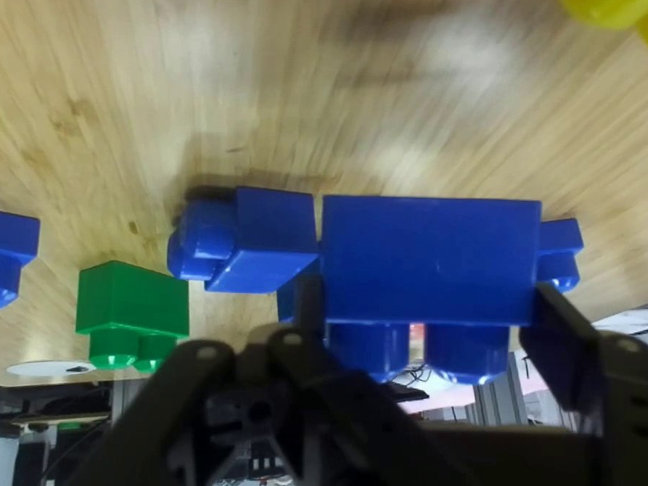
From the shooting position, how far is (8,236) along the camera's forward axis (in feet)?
0.771

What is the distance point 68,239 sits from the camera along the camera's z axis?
0.271 metres

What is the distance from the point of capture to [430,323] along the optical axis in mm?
153

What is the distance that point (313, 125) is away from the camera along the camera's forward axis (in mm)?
194

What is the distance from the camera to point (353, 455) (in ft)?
0.278

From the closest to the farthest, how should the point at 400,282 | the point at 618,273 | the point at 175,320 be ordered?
the point at 400,282 < the point at 175,320 < the point at 618,273

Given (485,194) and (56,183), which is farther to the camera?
(485,194)

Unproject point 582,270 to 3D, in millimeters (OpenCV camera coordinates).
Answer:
(206, 22, 422)

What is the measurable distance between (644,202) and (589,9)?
0.717 feet

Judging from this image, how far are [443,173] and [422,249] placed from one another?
0.320 ft

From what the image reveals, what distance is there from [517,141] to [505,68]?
0.171 feet

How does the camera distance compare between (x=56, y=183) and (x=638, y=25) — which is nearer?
(x=638, y=25)

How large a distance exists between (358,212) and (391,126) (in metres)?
0.061

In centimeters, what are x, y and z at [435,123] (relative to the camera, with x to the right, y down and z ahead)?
(4.2, -4.5, 20.0)

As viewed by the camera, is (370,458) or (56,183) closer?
(370,458)

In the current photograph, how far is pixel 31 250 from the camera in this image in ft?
0.786

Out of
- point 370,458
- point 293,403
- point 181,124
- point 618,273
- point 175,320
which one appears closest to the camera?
point 370,458

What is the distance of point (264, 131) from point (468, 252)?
0.088 m

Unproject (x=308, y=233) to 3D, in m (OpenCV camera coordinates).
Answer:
(-0.007, -0.004, 0.240)

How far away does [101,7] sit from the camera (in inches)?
5.36

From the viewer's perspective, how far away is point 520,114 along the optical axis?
20.0 cm

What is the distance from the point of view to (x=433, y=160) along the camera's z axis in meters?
0.228

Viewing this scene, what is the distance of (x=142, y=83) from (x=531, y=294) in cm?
13.2
